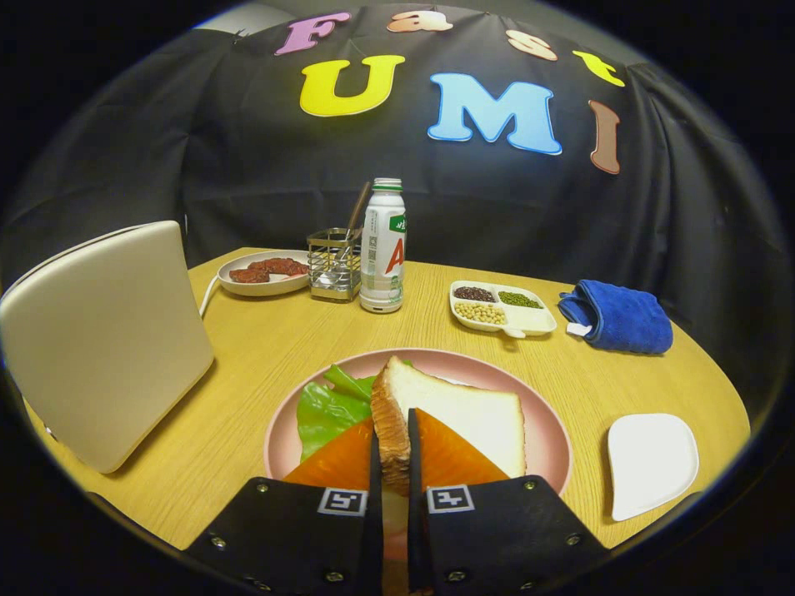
[request] How about the white bottle, does it exceed 0.02 metres across? Reply YES or NO.
[reply] YES.
[request] what depth is the white bottle at
[reply] Roughly 0.325 metres.
[request] What's the depth to the blue cloth?
[reply] Roughly 0.310 metres.
